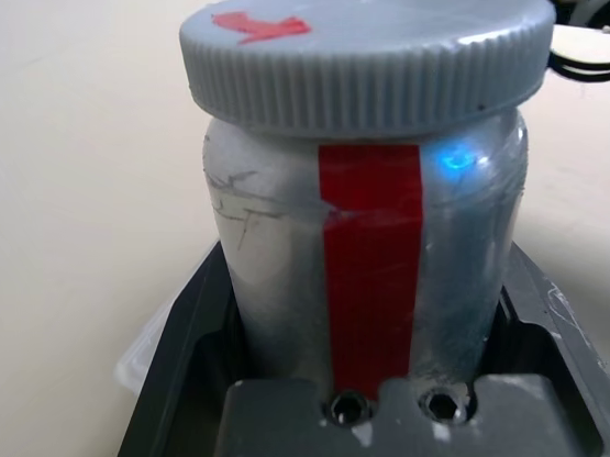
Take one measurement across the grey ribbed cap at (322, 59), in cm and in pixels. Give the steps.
Actual size: about 5.1 cm
Opposite edges: (184, 59), (547, 59)
Apparent size = 547 - 184 = 363 px
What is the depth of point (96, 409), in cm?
15.3
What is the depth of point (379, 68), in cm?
5.1
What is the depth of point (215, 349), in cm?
8.1
